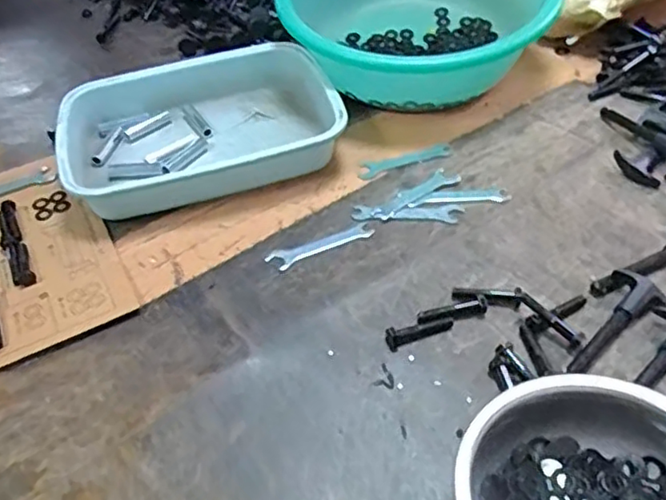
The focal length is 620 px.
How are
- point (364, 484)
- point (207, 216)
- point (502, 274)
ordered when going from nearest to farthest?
point (364, 484)
point (502, 274)
point (207, 216)

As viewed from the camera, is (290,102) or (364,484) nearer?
(364,484)

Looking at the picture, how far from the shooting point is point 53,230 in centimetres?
67.4

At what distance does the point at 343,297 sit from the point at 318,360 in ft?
0.251

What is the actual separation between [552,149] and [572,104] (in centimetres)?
10.1

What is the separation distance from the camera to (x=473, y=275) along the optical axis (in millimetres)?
603

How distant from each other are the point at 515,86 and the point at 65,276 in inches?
23.68

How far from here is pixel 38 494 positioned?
0.465 metres

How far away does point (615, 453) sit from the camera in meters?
0.460

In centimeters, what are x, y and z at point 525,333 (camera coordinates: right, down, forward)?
(16.6, 7.2, 54.9)

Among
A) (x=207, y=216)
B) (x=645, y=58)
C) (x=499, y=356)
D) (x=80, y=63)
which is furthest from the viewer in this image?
(x=80, y=63)

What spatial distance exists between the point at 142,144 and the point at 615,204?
1.866ft

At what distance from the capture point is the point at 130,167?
74.4 cm

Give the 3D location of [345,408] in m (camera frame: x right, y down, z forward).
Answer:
(0.010, 0.128, 0.505)

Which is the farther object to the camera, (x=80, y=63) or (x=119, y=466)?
(x=80, y=63)

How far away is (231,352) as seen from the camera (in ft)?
1.781

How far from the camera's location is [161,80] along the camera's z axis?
81.8 cm

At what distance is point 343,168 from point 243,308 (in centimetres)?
22.8

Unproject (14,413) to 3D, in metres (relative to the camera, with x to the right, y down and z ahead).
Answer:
(-0.273, 0.141, 0.514)

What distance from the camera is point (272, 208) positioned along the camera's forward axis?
2.248ft

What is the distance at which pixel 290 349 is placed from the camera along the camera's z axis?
545mm

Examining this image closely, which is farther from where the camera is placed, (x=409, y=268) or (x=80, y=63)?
(x=80, y=63)

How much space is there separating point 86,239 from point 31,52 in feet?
1.871
